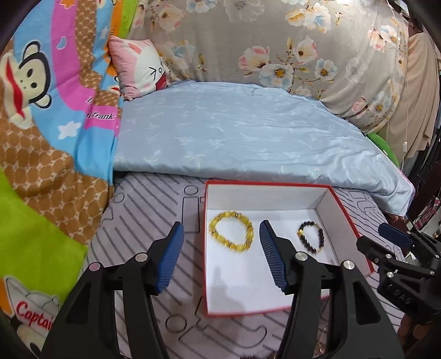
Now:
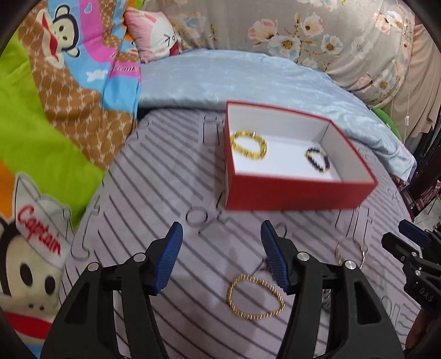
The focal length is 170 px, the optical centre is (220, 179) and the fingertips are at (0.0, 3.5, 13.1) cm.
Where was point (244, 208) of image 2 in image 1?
[224, 315]
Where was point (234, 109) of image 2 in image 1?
[215, 189]
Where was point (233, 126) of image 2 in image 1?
[214, 206]
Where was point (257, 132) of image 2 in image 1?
[243, 210]
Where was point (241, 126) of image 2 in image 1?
[224, 206]
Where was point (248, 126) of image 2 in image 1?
[232, 205]
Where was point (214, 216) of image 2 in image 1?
[193, 323]
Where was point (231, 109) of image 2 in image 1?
[211, 190]
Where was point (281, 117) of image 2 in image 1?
[271, 192]
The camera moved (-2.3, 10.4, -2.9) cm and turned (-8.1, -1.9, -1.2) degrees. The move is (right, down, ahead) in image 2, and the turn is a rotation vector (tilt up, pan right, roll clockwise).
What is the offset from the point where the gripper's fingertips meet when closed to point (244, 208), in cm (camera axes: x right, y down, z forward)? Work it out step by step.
Match in image 1: (224, 315)
Lens distortion: too large to triangulate
Estimated depth ≈ 20.0 cm
Right of the camera = (x − centre x) × depth ÷ focal length = (244 − 220) × 20.0 ÷ 170 = 2.8 cm
Down from the camera = (y − centre y) × depth ÷ focal length = (208 − 179) × 20.0 ÷ 170 = 3.4 cm
Offset = (right, down, depth) − fingertips = (2.8, 3.4, 20.0) − (0.0, 3.5, 13.1) = (2.8, -0.1, 6.9) cm
If I closed now, would that point be between the fingertips? no
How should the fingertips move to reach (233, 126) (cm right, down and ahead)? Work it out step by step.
Match in image 1: (214, 206)
Lens distortion: small
With the camera's turn undone = (214, 206) rotated by (8.1, 1.9, 1.2) degrees = (219, 182)
Disparity in y = 182 − 126 = 56 px
Pixels from centre = 182 − 179 = 3 px
Depth = (focal length × move down − pixels from centre × move ahead) ÷ disparity = (170 × 10.4 − 3 × (-2.9)) ÷ 56 = (1768 − (-8.7)) ÷ 56 = 1776.7 ÷ 56 = 31.7 cm
Right of the camera ≈ 2.4 cm
Down from the camera ≈ -10.3 cm
Offset = (right, down, depth) − fingertips = (2.4, -10.3, 31.7) − (0.0, 3.5, 13.1) = (2.4, -13.8, 18.6) cm
If I closed now, would that point be between the fingertips? no
